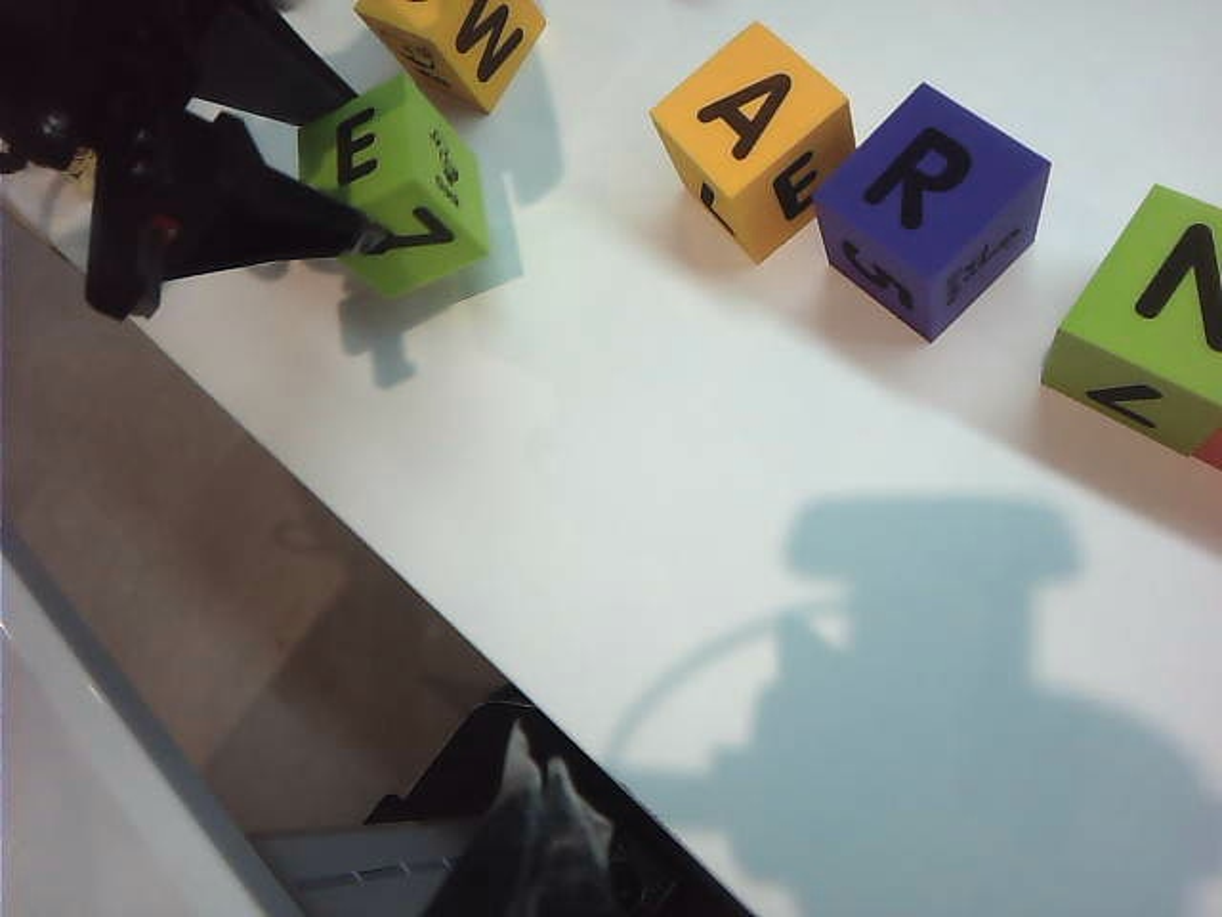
If the green block seen at (384, 153) should be pushed away from the yellow-orange cube seen at (757, 125), do the fingers go on its left or right side in the camera image? Answer in JSON. Answer: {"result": "right"}
To stop the green block seen at (384, 153) from being pushed sideways into the purple cube seen at (930, 209), which side of the green block seen at (384, 153) should a stopper go on, right or left, as the camera sees it? Answer in JSON. Answer: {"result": "right"}
